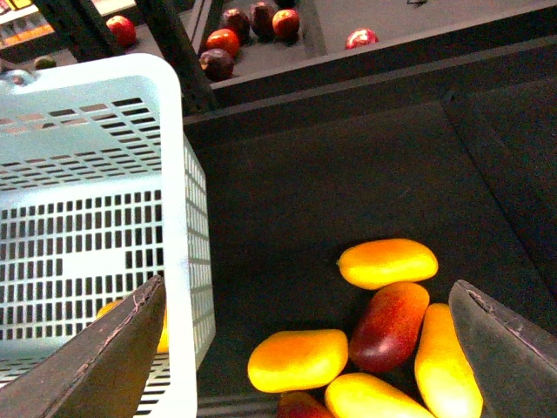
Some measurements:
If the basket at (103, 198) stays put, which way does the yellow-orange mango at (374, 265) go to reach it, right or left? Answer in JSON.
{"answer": "left"}
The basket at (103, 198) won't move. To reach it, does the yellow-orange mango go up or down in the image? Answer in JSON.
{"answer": "up"}
